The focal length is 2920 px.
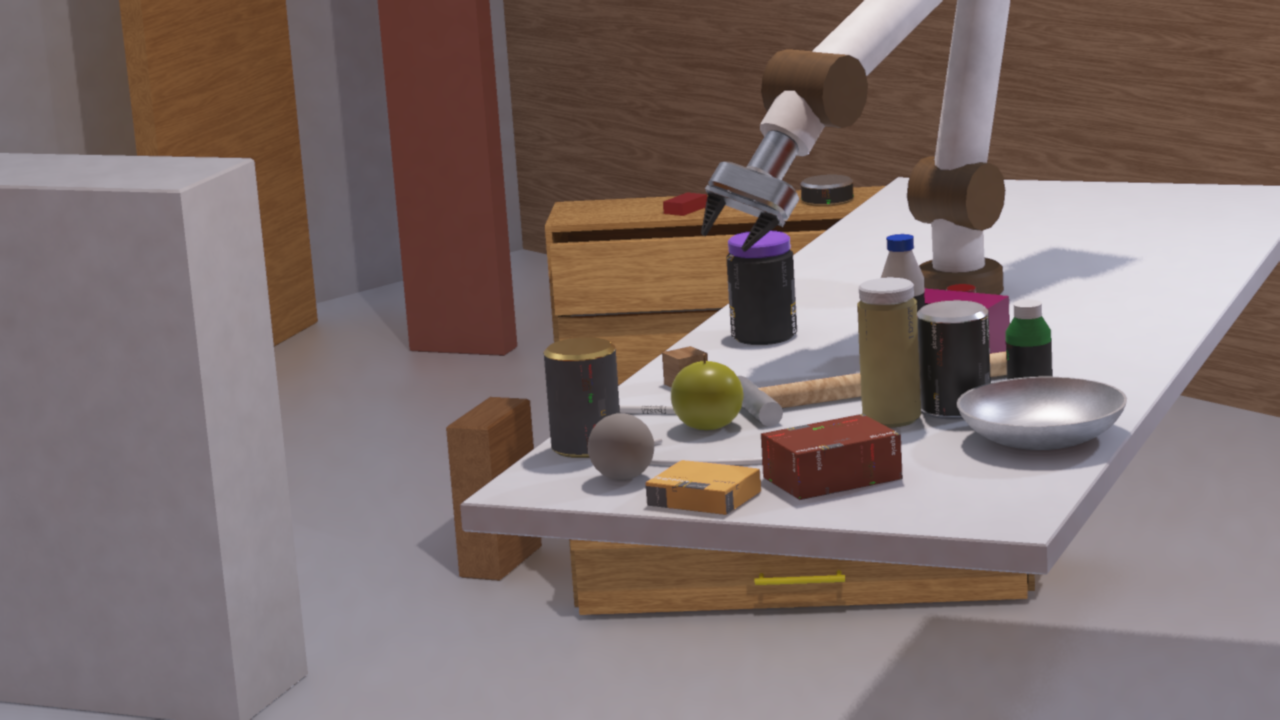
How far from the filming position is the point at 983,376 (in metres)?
3.028

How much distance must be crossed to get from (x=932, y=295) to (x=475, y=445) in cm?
183.9

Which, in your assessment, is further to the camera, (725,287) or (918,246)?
(725,287)

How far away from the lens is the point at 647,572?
477.8 cm

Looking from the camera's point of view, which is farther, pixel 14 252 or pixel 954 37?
pixel 14 252

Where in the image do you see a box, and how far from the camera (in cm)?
(831,456), 281.9 cm

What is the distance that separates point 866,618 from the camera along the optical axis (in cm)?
473.8

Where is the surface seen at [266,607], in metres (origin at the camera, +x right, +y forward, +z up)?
(-0.579, 4.524, -0.384)

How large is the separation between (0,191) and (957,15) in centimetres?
161.3

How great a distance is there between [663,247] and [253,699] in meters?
0.951

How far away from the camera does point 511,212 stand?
7.292 metres

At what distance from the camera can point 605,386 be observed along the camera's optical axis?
117.13 inches

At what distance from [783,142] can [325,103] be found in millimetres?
3809

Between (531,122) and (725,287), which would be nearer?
(725,287)

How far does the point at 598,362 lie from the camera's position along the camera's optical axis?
296.4 cm

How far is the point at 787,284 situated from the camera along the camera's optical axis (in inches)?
131.54

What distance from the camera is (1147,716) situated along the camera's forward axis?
14.056ft

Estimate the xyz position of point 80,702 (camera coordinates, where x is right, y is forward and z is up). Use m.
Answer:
(-0.876, 4.572, -0.536)

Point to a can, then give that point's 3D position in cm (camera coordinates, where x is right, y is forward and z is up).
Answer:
(952, 354), at (32.2, 300.9, 0.6)
